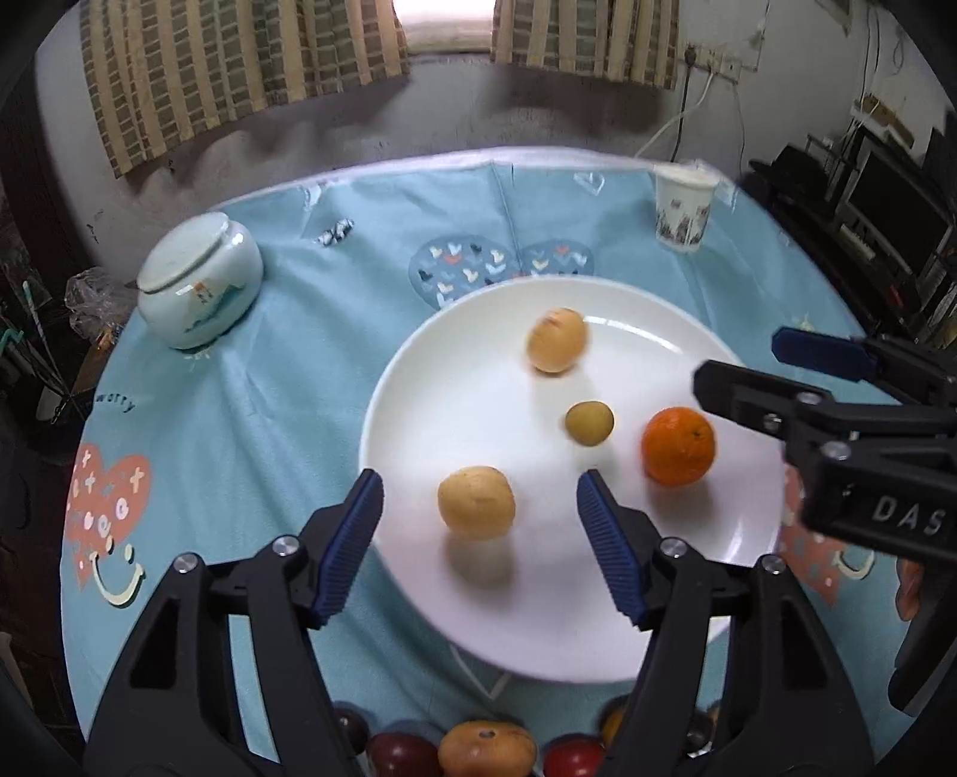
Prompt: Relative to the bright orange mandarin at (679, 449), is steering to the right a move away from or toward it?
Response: Toward

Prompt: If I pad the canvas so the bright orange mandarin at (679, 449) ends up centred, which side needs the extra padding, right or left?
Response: Right

